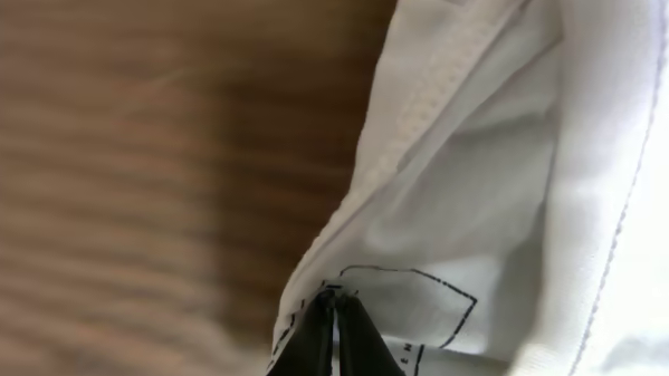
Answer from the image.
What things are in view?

White stitched fabric with black printed markings, a brown wood-grain surface and dark gripper tips are in view.

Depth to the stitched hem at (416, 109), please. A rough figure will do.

78 millimeters from the camera.

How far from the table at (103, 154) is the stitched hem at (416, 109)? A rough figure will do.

They're about 82 millimeters apart.

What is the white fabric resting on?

A brown wood-grain surface

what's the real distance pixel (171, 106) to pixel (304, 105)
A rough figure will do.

About 35 millimeters, straight-line.

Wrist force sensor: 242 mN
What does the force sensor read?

The wrist force sensor reads 242 mN.

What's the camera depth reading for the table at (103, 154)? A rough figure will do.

Approximately 96 millimeters.

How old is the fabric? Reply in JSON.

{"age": null, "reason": "can't tell from the photo"}

